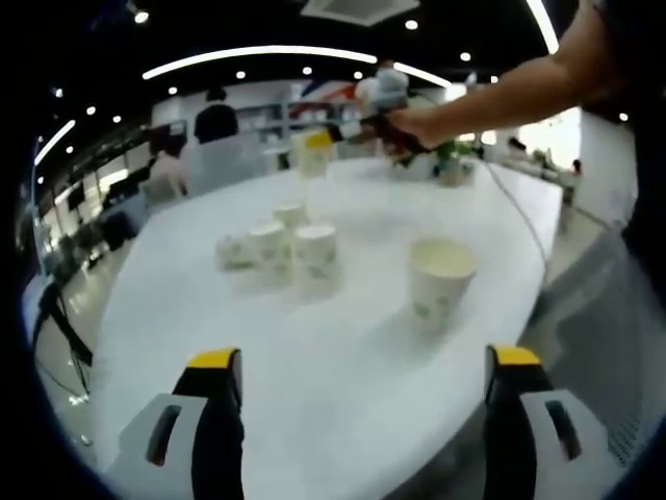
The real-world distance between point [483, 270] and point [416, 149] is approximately two hundred forty-four millimetres.
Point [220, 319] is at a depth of two hundred forty-five millimetres.
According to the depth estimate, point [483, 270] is three hundred nineteen millimetres from the camera.
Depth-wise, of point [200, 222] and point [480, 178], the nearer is point [200, 222].
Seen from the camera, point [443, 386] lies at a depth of one hundred sixty-nine millimetres.
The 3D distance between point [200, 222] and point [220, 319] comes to four hundred sixty-five millimetres.
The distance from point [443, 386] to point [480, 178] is one thousand eighty-one millimetres.
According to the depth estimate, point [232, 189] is eight hundred seventy-five millimetres from the camera.
